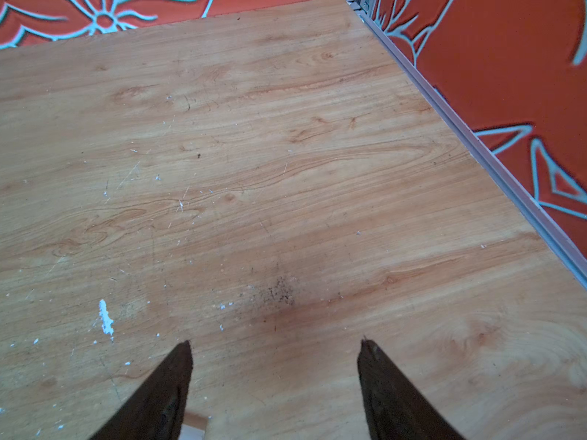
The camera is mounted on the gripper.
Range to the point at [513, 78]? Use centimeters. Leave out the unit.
30.3
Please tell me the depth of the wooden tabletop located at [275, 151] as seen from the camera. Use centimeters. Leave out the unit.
26.7
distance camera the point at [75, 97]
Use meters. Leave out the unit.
0.292
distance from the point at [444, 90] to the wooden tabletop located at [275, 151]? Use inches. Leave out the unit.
11.9
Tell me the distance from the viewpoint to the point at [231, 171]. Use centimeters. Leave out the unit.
25.3
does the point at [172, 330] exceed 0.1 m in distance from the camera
yes
